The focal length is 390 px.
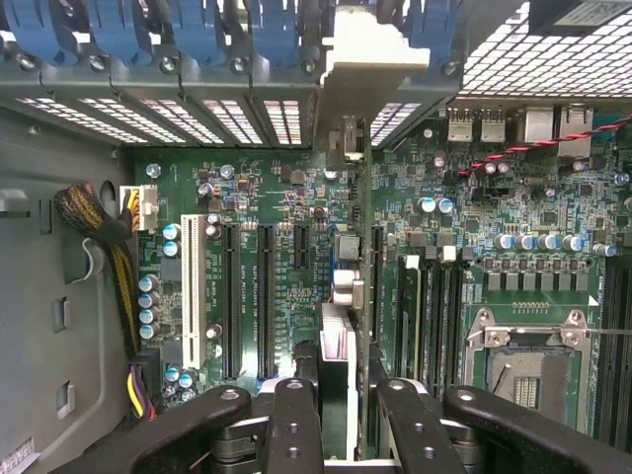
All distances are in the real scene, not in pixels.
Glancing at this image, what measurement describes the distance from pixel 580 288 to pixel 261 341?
0.622 ft

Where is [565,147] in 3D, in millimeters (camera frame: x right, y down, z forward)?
(127, -48, 195)

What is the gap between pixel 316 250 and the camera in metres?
0.226

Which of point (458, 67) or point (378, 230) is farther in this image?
point (378, 230)

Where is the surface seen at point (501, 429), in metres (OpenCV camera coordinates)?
(0.044, 0.045, 0.092)

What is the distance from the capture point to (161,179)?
22.1cm

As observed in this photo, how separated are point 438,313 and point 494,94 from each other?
12.2 cm

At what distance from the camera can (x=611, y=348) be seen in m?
0.233

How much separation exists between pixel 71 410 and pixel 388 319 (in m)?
0.166

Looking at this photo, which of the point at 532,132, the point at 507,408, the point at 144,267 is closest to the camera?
the point at 507,408

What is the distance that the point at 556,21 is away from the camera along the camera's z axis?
8.9 centimetres

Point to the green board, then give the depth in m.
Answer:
(495, 182), 0.225 m

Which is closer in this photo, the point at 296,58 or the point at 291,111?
the point at 296,58

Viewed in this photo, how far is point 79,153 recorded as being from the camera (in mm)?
178

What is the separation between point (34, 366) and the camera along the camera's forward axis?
151mm

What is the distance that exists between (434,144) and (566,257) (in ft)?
0.342

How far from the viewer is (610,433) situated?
236 millimetres

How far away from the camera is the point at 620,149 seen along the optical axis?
22.6 centimetres

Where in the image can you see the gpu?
[339, 345]
